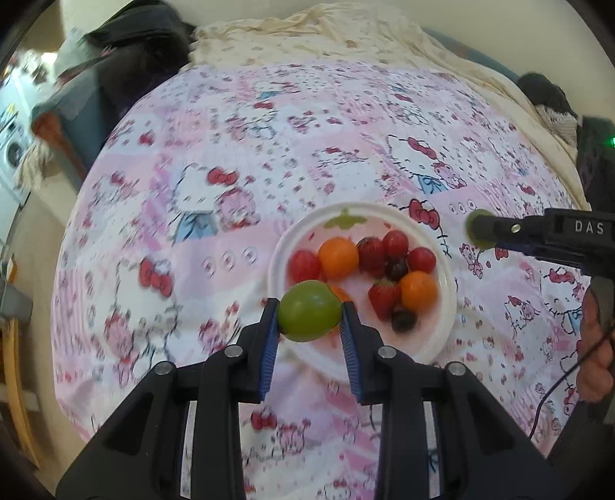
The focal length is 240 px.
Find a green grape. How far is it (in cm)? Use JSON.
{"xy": [310, 309], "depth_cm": 10.5}
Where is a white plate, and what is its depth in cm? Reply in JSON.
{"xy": [426, 340], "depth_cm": 20.4}
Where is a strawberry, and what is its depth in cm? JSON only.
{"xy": [385, 294], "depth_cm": 21.6}
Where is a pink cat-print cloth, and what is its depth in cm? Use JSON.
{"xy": [191, 193], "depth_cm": 26.8}
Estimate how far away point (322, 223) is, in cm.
26.1
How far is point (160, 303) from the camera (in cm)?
19.3
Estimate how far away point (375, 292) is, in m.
0.220
